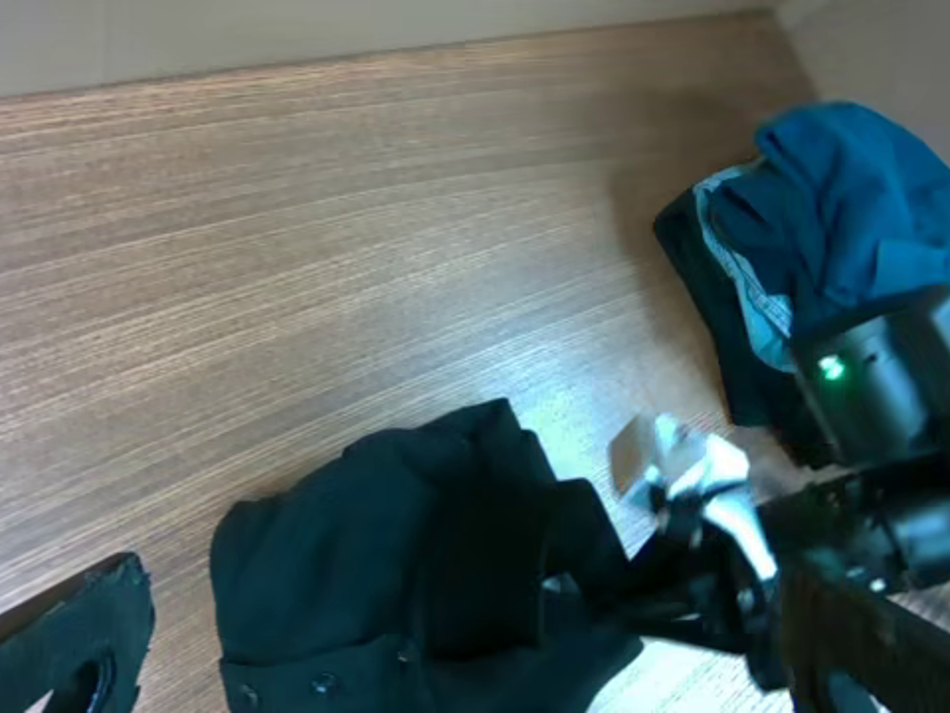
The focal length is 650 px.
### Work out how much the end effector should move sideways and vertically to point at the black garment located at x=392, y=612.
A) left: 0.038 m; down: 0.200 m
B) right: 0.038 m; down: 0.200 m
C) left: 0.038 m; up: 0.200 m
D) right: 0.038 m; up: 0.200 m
A

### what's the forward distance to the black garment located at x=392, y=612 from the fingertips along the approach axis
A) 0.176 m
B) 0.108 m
A

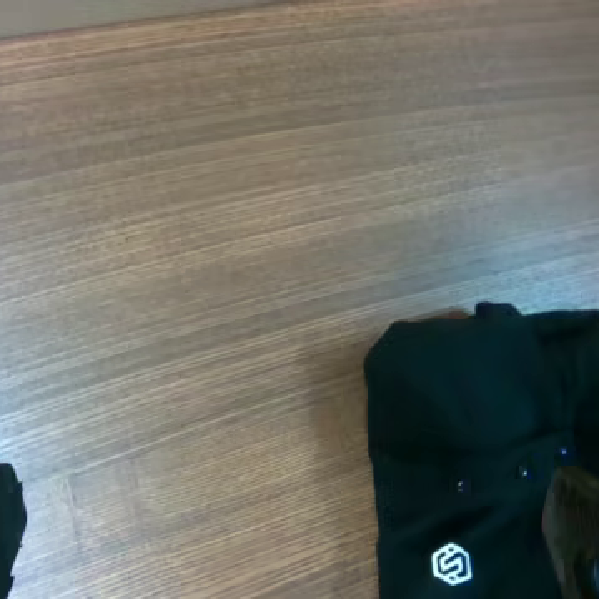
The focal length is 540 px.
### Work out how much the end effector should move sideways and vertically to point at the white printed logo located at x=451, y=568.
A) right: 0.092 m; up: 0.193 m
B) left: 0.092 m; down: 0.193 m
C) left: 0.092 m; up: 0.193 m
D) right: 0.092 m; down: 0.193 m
D

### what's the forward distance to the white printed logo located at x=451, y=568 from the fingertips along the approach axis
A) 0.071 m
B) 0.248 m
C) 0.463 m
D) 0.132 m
D

